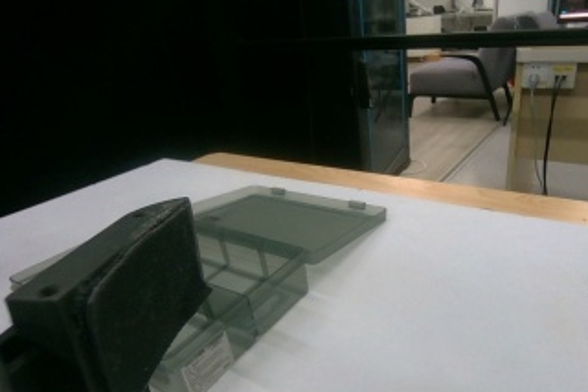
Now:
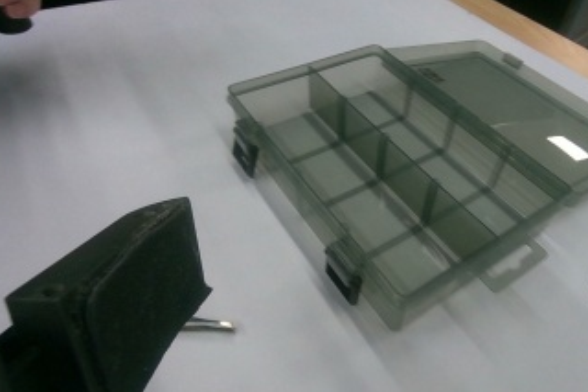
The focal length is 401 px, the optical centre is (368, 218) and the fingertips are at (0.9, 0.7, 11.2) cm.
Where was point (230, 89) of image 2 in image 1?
[12, 278]
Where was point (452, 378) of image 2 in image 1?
out of view
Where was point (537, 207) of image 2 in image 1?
[277, 268]
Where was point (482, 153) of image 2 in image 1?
[249, 254]
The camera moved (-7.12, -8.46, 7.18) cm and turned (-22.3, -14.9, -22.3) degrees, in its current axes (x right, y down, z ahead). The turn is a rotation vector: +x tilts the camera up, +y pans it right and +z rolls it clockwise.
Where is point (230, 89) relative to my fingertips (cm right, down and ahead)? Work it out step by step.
In image 1: (12, 278)
Lens distortion: small
With the camera's turn undone = (12, 278) rotated by (22.3, 14.9, 22.3) degrees = (179, 16)
Disparity in y = 16 - 89 = -73 px
Pixels from centre = 16 - 218 = -202 px
Depth = (focal length * move down - pixels from centre * move ahead) / disparity = (401 * (-8.46) - (-202) * 7.18) / (-73) = (-3392.46 - (-1450.36)) / (-73) = -1942.1 / (-73) = 26.6 cm
Right of the camera = (x - centre x) * depth / focal length = (230 - 368) * 26.6 / 401 = -9.2 cm
Down from the camera = (y - centre y) * depth / focal length = (89 - 218) * 26.6 / 401 = -8.6 cm
Offset = (right, down, depth) - fingertips = (-9.2, -8.6, 26.6) - (0.9, 0.7, 11.2) = (-10.1, -9.3, 15.4) cm
Would the fingertips close on that exact spot? no
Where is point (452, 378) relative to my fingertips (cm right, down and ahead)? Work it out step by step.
In image 1: out of view, so can't triangulate
Estimated depth ≈ 19.9 cm
Right of the camera = (x - centre x) * depth / focal length = (452 - 368) * 19.9 / 401 = 4.2 cm
Down from the camera = (y - centre y) * depth / focal length = (378 - 218) * 19.9 / 401 = 7.9 cm
Offset = (right, down, depth) - fingertips = (4.2, 7.9, 19.9) - (0.9, 0.7, 11.2) = (3.3, 7.2, 8.7) cm
Would the fingertips close on that exact spot? no
